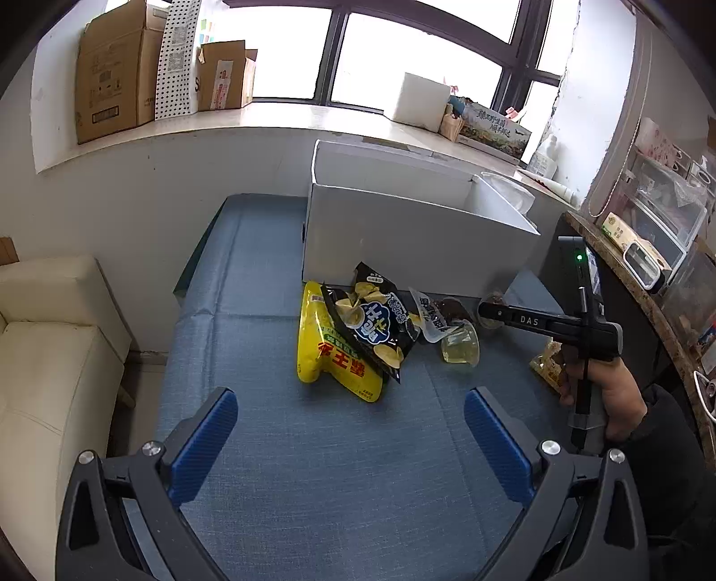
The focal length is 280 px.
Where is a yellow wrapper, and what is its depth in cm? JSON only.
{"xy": [324, 350], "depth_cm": 21.9}
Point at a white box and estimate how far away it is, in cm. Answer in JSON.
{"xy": [419, 101], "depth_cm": 65.0}
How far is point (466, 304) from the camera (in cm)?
34.3
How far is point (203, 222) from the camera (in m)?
0.471
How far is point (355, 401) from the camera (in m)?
0.224
